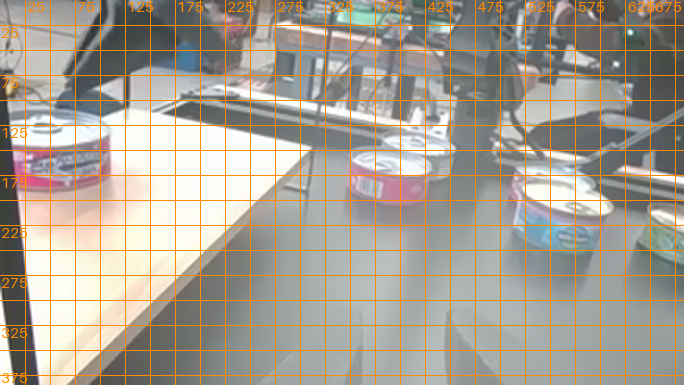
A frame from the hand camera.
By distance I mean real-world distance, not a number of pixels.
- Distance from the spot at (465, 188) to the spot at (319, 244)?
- 245 mm
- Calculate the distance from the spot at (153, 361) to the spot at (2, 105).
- 194 mm
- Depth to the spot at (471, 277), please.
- 477 mm
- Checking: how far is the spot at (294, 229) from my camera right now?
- 518 mm
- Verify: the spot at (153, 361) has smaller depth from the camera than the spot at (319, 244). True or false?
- true
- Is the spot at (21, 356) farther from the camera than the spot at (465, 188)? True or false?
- false
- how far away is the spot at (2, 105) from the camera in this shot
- 182 mm
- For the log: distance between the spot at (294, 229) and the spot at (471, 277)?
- 155 mm
